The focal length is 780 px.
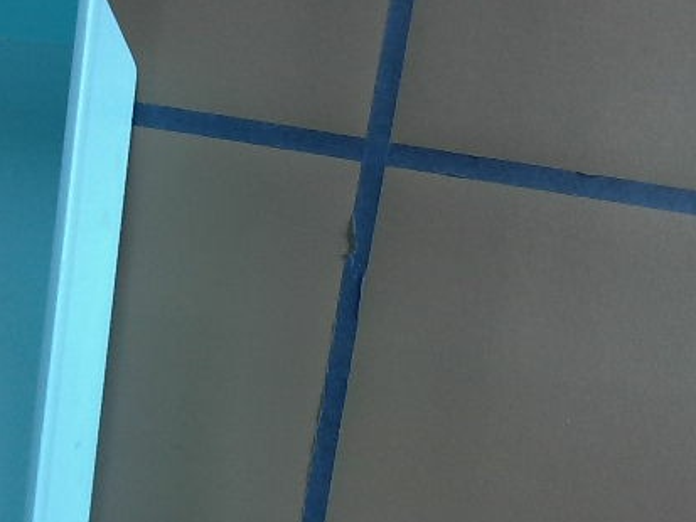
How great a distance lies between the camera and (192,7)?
1.092 feet

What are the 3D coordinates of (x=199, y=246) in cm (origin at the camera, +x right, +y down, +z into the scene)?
(-6.4, -0.6, 33.2)

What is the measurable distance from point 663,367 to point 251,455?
181 millimetres

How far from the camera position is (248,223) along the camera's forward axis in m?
0.333

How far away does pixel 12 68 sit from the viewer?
1.071ft

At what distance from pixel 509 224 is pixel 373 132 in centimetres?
7.1

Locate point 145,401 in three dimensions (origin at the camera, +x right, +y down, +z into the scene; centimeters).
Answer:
(-8.7, 6.1, 33.0)

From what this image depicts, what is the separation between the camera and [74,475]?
0.937 feet

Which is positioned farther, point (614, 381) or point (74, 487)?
point (614, 381)

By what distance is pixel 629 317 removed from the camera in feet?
1.122

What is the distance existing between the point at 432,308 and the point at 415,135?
0.075 m

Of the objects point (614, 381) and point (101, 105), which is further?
point (614, 381)

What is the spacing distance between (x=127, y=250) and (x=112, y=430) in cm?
7.8

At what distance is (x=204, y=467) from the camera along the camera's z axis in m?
0.332

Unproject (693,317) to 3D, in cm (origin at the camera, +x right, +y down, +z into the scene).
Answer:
(14.7, 2.4, 34.3)

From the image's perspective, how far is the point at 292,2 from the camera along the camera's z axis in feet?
1.099

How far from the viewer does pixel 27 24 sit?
0.312m

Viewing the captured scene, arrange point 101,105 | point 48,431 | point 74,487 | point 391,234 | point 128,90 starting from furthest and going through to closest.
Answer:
point 391,234 > point 128,90 > point 74,487 > point 101,105 > point 48,431

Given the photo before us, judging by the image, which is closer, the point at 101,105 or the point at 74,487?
the point at 101,105

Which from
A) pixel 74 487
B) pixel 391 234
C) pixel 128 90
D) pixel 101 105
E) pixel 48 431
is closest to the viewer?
pixel 48 431

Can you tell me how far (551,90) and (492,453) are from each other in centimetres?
15.8

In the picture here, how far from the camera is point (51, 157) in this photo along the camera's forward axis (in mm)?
327

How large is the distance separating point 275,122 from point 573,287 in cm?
14.6
